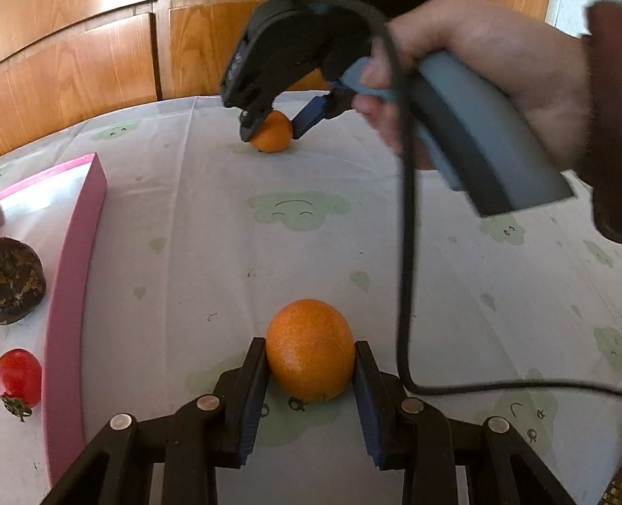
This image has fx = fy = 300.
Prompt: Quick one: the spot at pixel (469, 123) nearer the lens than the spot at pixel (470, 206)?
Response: Yep

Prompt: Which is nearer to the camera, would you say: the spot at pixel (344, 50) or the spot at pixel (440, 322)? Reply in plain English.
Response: Checking the spot at pixel (344, 50) against the spot at pixel (440, 322), the one with less depth is the spot at pixel (344, 50).

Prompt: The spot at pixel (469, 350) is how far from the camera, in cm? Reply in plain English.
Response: The range from the camera to the spot at pixel (469, 350) is 13.3 cm.

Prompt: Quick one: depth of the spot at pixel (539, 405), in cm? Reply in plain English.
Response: The spot at pixel (539, 405) sits 10.8 cm from the camera.

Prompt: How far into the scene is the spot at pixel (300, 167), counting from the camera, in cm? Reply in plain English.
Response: The spot at pixel (300, 167) appears at a camera distance of 23.6 cm.

